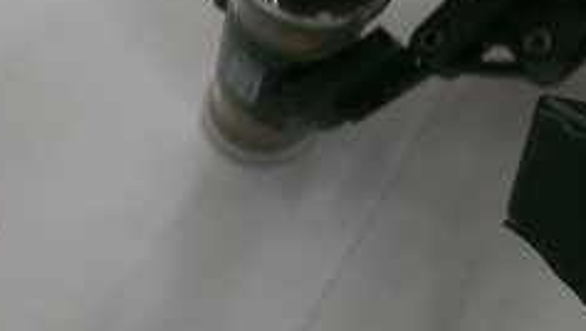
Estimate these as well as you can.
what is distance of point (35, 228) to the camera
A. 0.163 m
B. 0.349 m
A
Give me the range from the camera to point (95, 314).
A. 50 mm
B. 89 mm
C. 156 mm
C
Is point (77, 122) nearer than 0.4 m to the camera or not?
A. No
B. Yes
B
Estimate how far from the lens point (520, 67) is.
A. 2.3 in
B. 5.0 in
B
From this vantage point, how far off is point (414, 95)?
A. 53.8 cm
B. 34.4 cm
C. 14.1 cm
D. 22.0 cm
D
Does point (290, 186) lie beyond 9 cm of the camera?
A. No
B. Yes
B
